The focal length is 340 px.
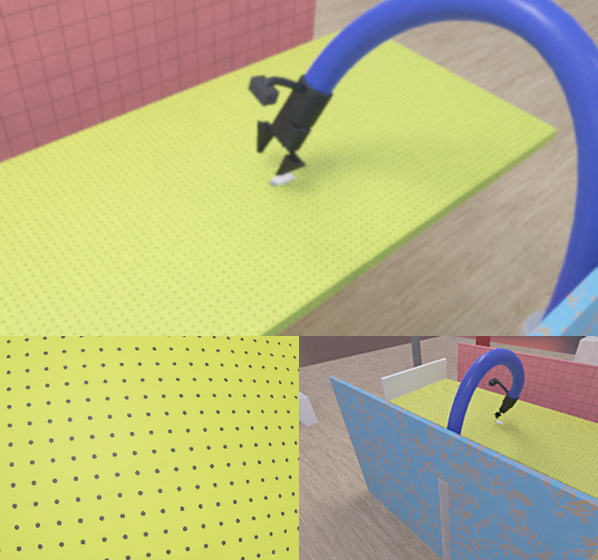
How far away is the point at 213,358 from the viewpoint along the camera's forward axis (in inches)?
9.92

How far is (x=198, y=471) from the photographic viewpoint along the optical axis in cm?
22.2

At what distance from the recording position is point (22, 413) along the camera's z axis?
0.205m

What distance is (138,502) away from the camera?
0.207 m

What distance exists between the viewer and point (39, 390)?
0.697 feet

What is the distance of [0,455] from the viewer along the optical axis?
0.638 ft

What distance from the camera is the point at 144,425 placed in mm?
222

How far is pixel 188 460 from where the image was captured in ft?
0.731
